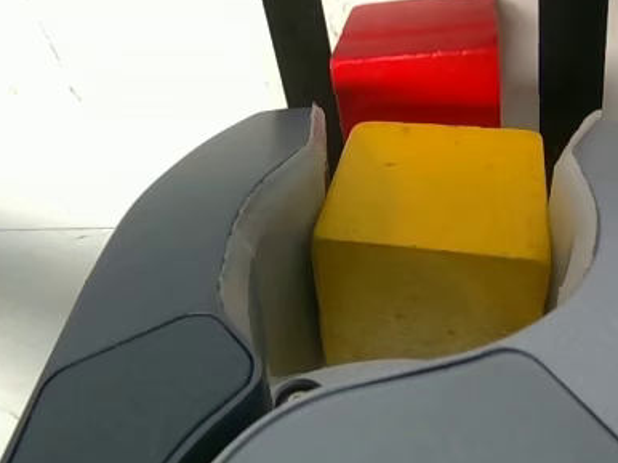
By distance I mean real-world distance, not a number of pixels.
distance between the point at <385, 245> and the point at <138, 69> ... 13.4 centimeters.
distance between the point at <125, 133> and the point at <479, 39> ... 13.5 centimeters.
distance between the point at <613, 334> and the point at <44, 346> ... 31.1 centimeters.
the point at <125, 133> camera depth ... 22.6 centimeters.
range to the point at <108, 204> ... 25.1 centimeters.
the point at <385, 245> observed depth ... 10.8 centimeters.
